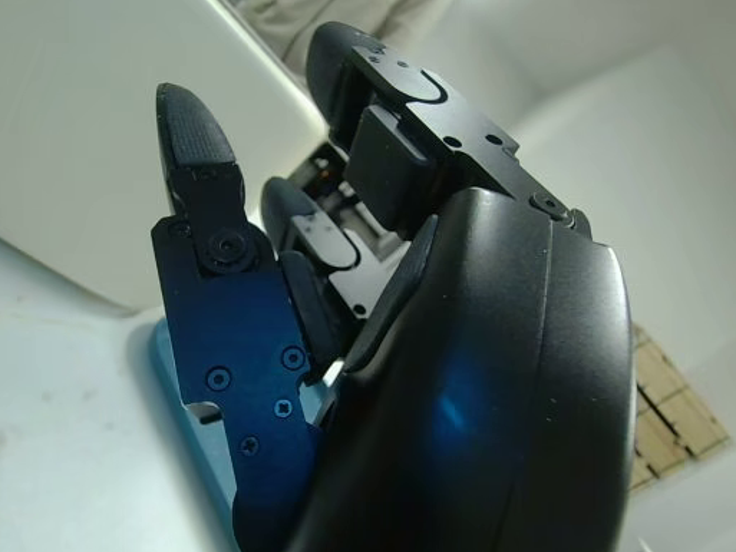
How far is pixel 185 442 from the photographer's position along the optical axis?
22.2 cm

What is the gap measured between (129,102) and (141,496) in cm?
18.8

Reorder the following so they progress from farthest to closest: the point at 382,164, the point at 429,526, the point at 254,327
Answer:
the point at 382,164, the point at 254,327, the point at 429,526

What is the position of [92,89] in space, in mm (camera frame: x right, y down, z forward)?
(-131, -89, 195)

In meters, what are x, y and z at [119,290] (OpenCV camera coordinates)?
(-0.152, 0.009, 0.250)

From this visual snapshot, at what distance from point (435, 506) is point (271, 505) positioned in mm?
29

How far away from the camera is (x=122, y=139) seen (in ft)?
0.691

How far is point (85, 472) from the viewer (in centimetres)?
17.3

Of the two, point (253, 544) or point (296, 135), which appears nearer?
point (253, 544)

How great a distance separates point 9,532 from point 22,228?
15.3 centimetres

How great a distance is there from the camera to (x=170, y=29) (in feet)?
0.623

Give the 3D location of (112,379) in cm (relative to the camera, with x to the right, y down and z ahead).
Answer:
(-13.3, 5.4, 21.2)

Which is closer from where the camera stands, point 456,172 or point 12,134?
point 456,172

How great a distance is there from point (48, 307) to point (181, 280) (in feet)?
0.620

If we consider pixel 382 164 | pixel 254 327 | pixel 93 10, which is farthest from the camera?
pixel 93 10

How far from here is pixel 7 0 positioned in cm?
16.8

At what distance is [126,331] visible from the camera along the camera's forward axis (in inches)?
9.39

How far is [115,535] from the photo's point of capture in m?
0.166

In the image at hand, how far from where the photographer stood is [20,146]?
0.199 m

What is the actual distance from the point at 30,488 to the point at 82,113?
0.555 ft

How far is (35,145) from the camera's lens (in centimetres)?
20.0

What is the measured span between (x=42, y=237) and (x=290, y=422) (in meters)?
0.231

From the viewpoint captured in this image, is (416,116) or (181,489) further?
(181,489)
